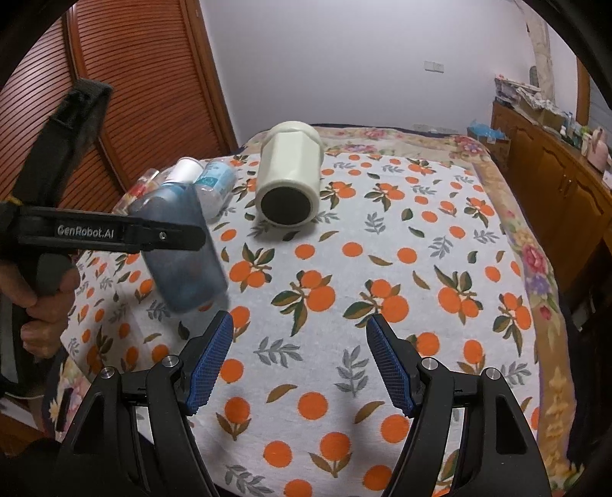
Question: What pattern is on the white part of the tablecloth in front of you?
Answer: It has a print of orange round fruits with green and grey leaves.

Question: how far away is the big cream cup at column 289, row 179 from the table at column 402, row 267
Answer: about 138mm

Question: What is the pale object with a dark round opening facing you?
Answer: A cream cup lying on its side

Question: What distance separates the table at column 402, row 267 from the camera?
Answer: about 209mm

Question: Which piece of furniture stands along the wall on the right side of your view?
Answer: A brown wooden cabinet

